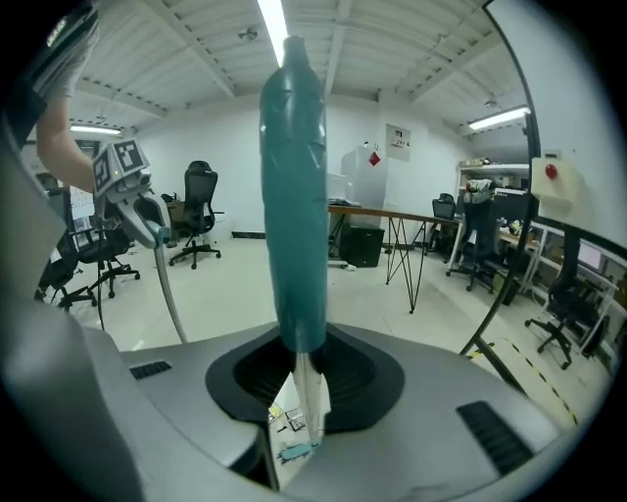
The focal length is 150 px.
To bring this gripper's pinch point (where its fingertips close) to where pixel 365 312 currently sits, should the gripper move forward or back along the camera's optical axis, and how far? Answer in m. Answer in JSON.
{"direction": "forward", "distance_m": 0.910}

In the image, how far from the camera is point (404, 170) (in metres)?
2.065

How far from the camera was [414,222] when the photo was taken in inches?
93.17

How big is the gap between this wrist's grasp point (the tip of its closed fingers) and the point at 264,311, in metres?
1.013

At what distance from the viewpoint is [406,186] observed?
2.160 meters

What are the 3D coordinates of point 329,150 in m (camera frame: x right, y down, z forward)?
(0.314, -1.573, 2.106)

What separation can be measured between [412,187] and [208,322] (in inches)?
126.20

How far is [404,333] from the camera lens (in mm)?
799

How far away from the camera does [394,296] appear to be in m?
1.194

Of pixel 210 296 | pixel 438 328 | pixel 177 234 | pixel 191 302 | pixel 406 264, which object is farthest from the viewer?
pixel 177 234

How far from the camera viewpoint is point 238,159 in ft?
7.082

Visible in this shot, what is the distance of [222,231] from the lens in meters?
2.314

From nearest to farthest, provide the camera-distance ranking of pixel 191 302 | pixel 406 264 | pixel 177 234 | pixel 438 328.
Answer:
pixel 438 328
pixel 191 302
pixel 406 264
pixel 177 234

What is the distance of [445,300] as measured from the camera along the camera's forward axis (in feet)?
3.543

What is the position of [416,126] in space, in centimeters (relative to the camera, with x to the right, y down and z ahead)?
(184.5, -210.9, 179.0)

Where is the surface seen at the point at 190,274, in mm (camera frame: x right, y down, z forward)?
(-1284, 269, 1336)

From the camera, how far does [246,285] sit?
1.267 meters

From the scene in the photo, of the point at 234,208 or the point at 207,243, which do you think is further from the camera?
the point at 234,208

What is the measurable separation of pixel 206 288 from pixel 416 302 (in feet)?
6.131

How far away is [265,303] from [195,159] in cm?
295.7

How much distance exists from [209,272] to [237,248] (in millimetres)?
745

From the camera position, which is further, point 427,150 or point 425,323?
point 427,150

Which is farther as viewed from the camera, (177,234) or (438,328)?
(177,234)

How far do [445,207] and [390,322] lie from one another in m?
2.219

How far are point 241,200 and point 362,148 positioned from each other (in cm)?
207.7

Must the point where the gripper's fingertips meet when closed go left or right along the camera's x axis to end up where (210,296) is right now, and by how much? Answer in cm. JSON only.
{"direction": "left", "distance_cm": 81.7}

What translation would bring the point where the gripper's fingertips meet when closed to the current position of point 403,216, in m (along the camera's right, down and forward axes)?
(0.472, -0.217, 0.555)
